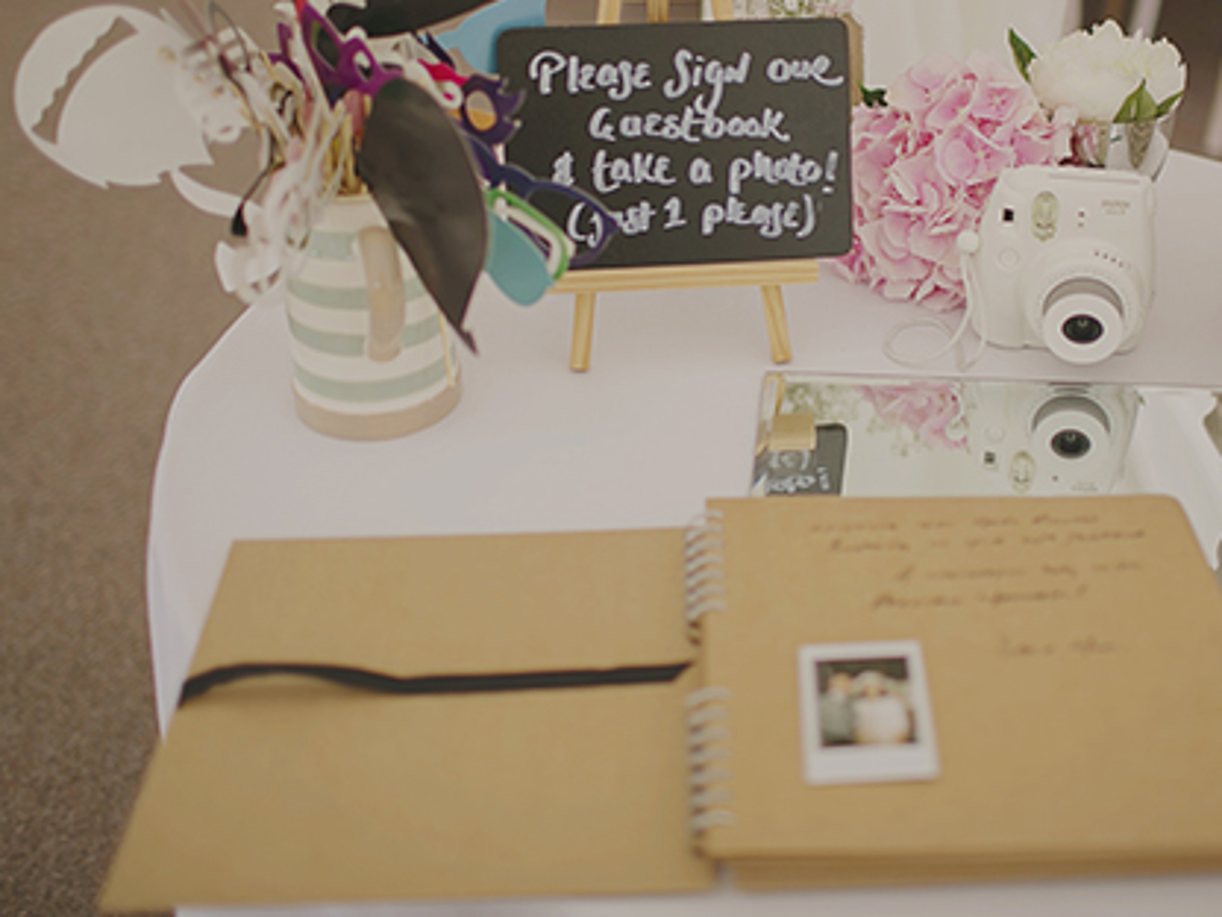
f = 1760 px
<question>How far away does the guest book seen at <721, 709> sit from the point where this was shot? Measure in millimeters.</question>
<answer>About 836 millimeters from the camera.</answer>
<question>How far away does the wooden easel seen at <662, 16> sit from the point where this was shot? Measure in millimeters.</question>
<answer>About 1117 millimeters from the camera.</answer>
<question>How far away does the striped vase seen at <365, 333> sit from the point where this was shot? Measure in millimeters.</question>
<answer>About 1018 millimeters from the camera.</answer>
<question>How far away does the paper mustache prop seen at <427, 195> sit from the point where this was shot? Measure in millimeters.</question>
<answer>About 905 millimeters from the camera.</answer>
